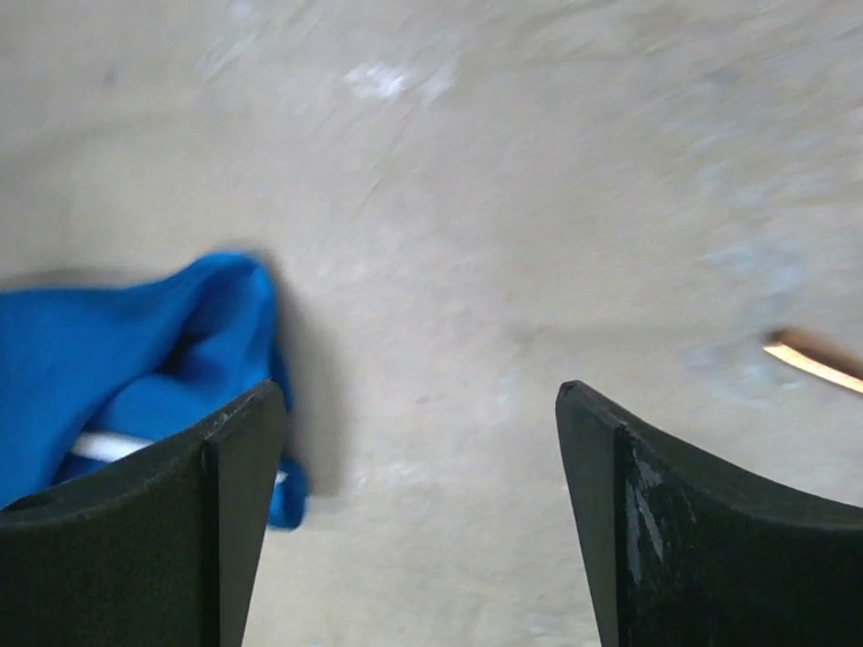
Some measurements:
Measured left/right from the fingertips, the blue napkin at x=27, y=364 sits 0.19 m to the left.
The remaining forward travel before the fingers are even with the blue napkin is 0.08 m.
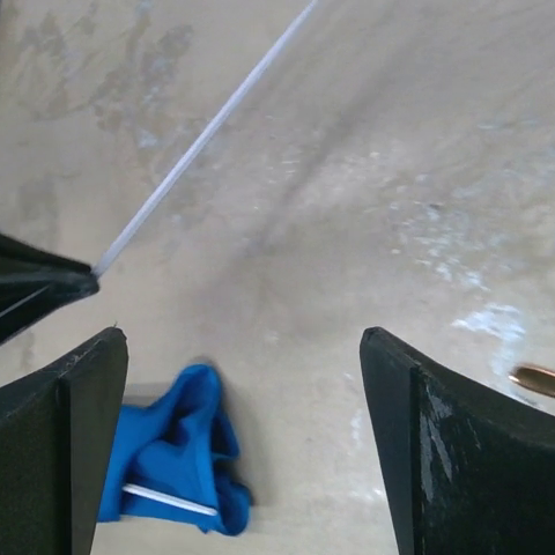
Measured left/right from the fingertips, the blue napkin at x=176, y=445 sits 0.05 m to the left.
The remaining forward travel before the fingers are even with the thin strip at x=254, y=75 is 0.23 m.
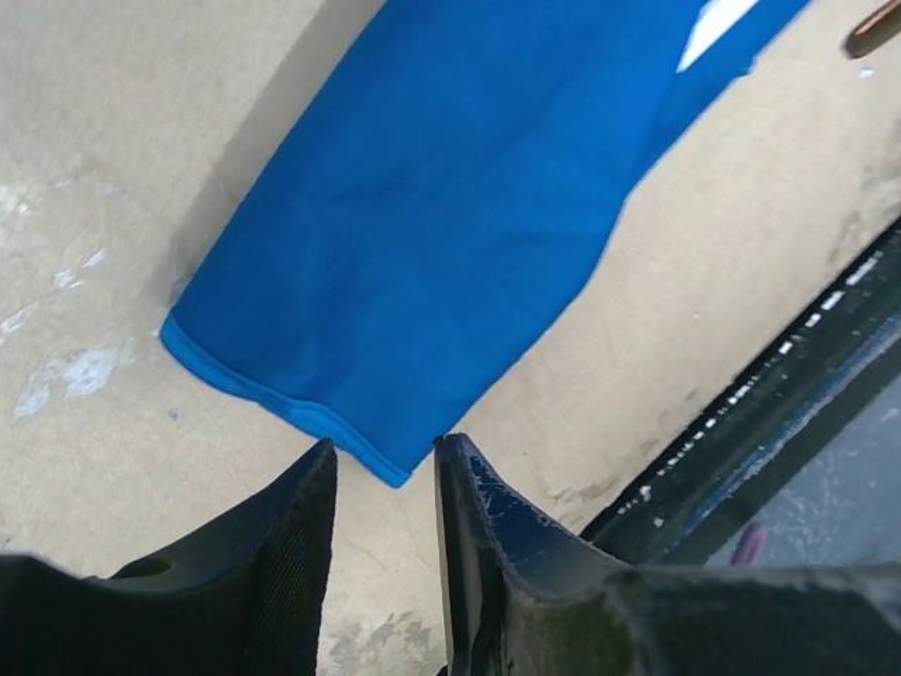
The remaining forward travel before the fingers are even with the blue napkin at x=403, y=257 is 0.06 m.
